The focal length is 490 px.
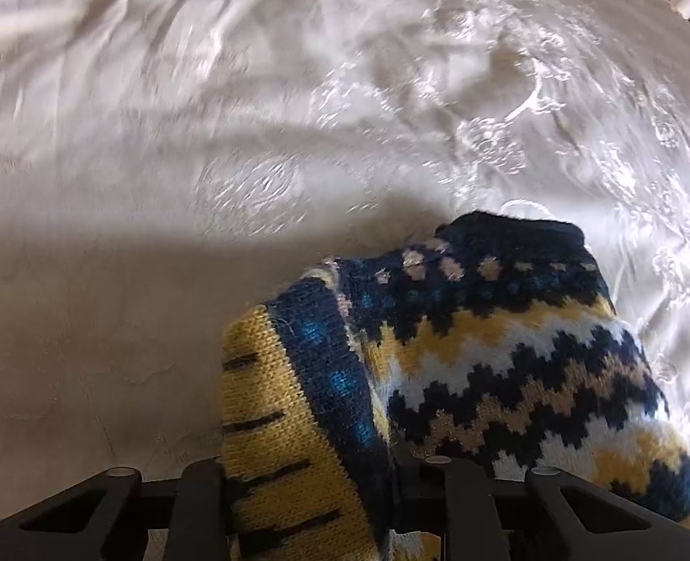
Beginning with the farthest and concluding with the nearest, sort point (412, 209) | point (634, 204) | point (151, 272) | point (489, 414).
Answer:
point (634, 204)
point (412, 209)
point (151, 272)
point (489, 414)

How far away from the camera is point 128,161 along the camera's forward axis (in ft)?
0.671

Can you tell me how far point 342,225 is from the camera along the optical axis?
229mm

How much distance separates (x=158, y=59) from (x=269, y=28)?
0.277 ft

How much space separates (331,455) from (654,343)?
11.26 inches

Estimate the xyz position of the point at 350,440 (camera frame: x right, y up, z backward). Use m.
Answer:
(0.001, -0.034, -0.102)

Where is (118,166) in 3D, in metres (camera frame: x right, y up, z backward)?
(-0.101, 0.053, -0.202)

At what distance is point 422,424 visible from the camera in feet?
0.486

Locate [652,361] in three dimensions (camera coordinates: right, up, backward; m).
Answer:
(0.205, -0.049, -0.279)

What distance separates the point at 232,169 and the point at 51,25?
0.532 feet

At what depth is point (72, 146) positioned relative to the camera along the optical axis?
198 mm

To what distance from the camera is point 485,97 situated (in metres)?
0.345

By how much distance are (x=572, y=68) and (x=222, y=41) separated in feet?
1.225

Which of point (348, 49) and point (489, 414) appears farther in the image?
point (348, 49)

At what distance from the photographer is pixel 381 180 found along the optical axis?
0.254m

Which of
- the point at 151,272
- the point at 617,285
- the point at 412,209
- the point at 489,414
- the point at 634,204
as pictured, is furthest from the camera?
the point at 634,204

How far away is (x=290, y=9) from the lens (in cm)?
31.3

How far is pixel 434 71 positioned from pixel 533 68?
0.136m

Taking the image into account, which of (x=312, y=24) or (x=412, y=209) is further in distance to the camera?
(x=312, y=24)

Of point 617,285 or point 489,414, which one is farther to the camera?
point 617,285

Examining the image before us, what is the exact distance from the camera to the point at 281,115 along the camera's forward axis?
25.4cm

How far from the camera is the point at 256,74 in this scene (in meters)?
0.264

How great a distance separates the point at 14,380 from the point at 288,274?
118 millimetres
